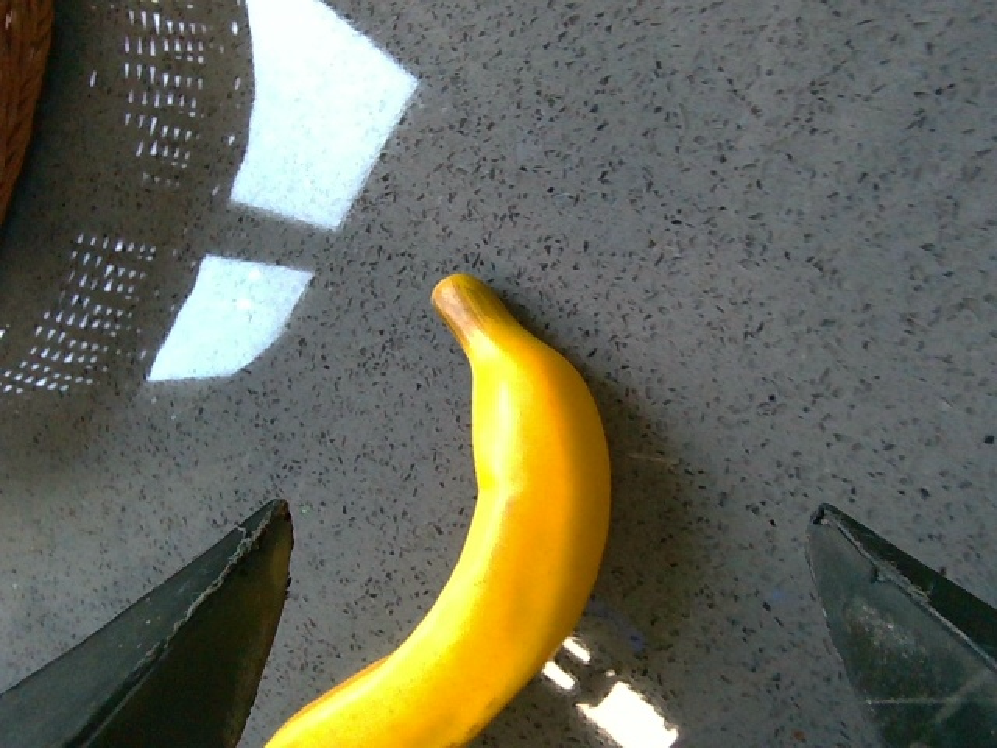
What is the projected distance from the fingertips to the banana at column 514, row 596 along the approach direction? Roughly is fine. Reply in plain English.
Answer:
For the fingertips to be even with the banana at column 514, row 596, the arm must advance 0.03 meters.
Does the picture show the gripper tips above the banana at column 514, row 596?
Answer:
Yes.
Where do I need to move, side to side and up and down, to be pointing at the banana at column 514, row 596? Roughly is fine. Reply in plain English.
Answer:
The gripper is lined up with the banana at column 514, row 596 once it moves 0.00 meters to the left and 0.06 meters down.
